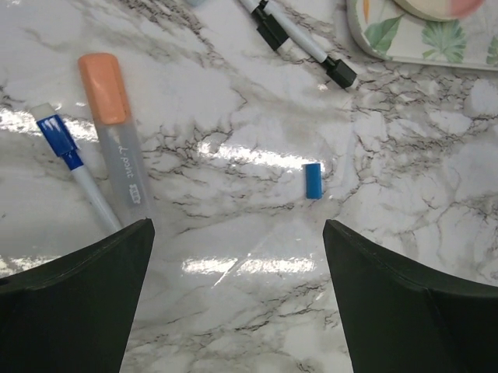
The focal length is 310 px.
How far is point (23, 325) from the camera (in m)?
0.07
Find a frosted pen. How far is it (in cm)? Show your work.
Location: (99, 67)
Edge pixels: (100, 142), (136, 132)
Apparent size = √((136 - 100)² + (142 - 132)²) = 37 px
Real size ≈ 2.3 cm
Depth = focal length · real size / apparent size = 310 · 2.3 / 37 = 19.3 cm
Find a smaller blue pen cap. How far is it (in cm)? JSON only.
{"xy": [54, 130], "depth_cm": 17.9}
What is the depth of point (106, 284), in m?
0.10
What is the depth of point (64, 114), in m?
0.19
